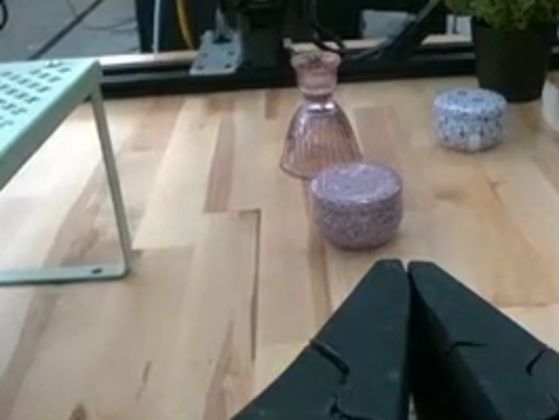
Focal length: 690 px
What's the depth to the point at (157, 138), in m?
Approx. 0.615 m
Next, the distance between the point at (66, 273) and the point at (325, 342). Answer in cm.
Approx. 38.2 cm
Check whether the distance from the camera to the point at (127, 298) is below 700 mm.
Yes
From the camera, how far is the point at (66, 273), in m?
Approx. 0.434 m
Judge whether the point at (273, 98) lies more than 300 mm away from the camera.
Yes
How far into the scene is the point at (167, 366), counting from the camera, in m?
Approx. 0.359 m
